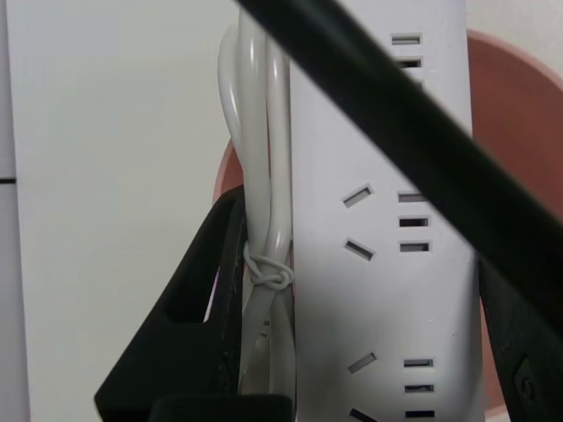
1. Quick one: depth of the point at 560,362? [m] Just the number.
0.065
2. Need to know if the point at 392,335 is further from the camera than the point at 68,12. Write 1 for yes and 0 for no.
0
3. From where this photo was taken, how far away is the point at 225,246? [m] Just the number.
0.093
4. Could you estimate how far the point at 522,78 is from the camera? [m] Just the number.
0.132
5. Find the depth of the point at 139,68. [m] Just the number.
0.277
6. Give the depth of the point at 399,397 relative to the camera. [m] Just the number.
0.097
